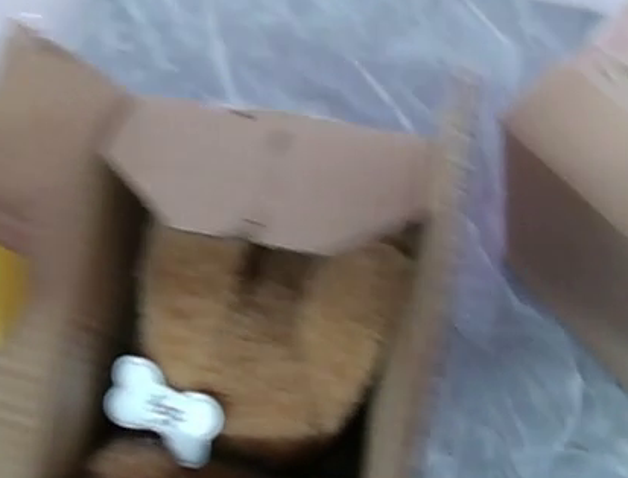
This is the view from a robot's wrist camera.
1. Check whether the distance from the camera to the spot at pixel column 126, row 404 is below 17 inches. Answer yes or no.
yes
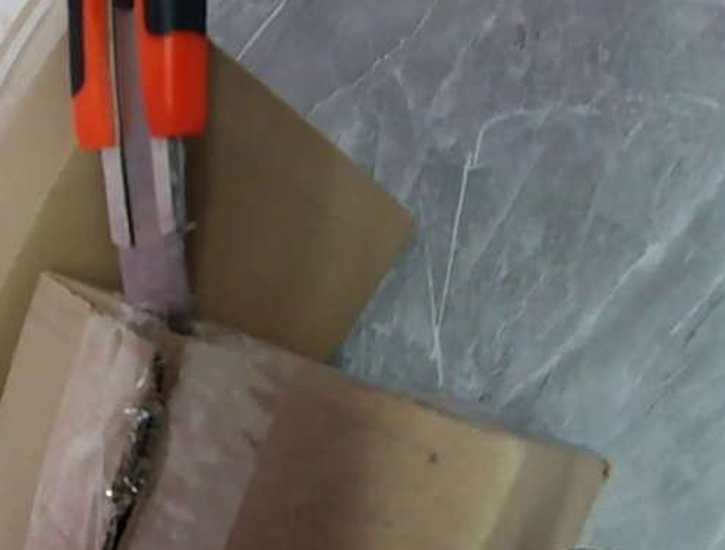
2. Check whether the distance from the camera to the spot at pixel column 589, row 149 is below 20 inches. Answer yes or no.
yes
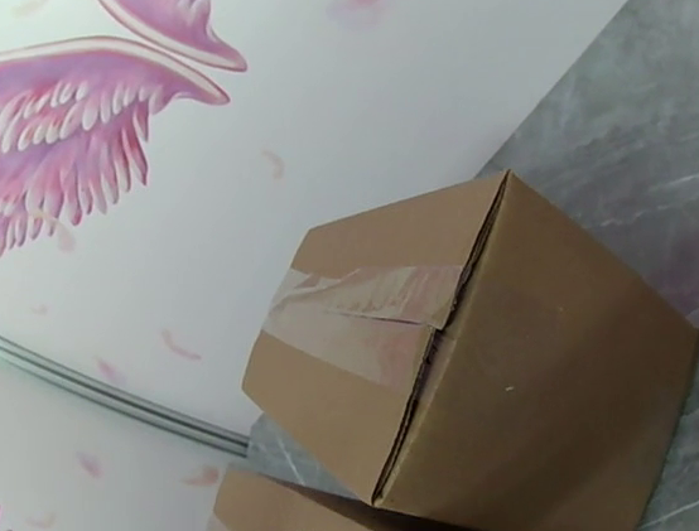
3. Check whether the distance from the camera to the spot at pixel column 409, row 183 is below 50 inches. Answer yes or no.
yes
